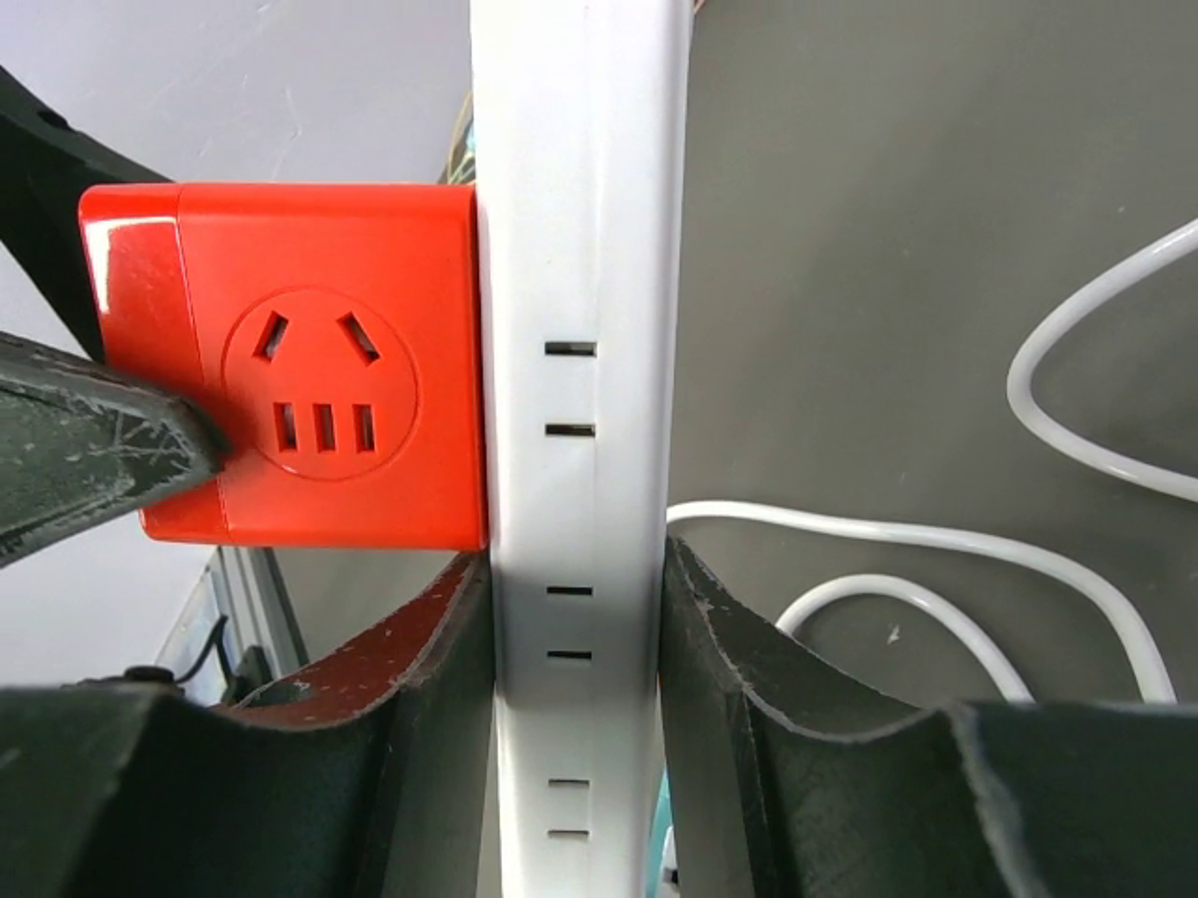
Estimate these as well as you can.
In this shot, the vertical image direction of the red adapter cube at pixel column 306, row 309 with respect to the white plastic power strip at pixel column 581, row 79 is down.
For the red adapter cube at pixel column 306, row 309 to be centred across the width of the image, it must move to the right.
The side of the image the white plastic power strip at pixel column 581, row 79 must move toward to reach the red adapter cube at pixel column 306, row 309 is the left.
